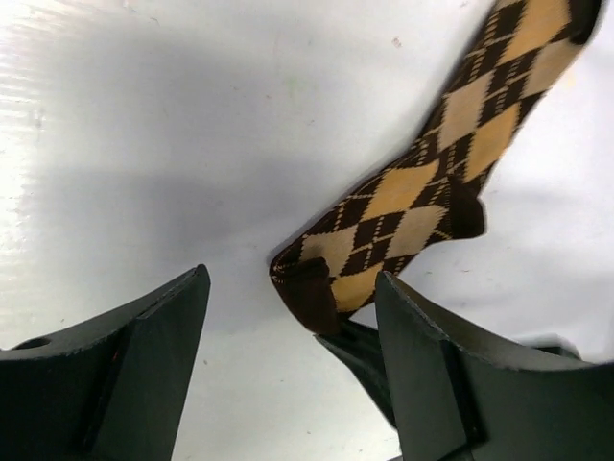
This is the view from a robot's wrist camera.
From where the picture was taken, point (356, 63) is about 19 centimetres away.
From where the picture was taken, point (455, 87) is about 22 centimetres away.
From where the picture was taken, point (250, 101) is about 17 centimetres away.
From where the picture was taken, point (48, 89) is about 14 centimetres away.
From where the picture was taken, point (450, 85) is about 22 centimetres away.
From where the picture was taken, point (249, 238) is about 20 centimetres away.
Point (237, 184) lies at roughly 19 centimetres from the camera.
